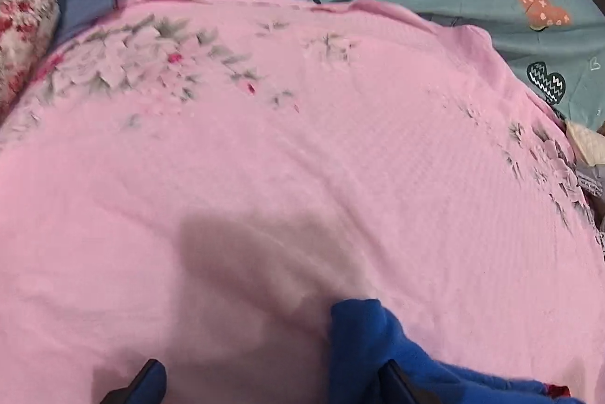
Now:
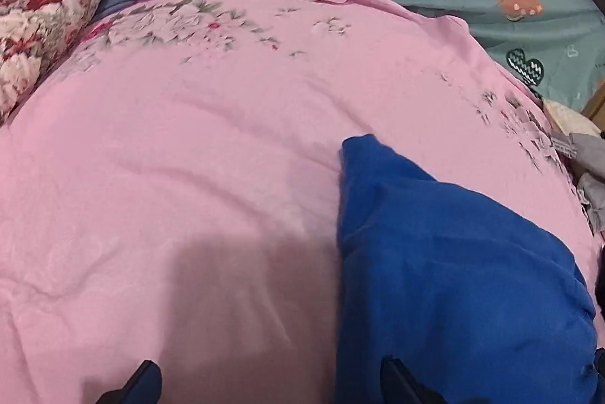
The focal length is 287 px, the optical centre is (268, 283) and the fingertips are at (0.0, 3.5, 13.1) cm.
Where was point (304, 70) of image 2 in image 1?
[291, 125]
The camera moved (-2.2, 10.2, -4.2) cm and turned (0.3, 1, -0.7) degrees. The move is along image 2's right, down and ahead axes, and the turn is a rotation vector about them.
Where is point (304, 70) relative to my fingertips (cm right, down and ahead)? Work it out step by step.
In image 1: (291, 125)
Lens distortion: too large to triangulate
Depth by eye ~ 22.7 cm
Right of the camera ~ 3.6 cm
Down from the camera ~ -21.4 cm
Offset = (right, down, depth) - fingertips = (3.6, -21.4, 22.7) - (0.0, 3.5, 13.1) = (3.6, -24.9, 9.6) cm
Between the fingers? no
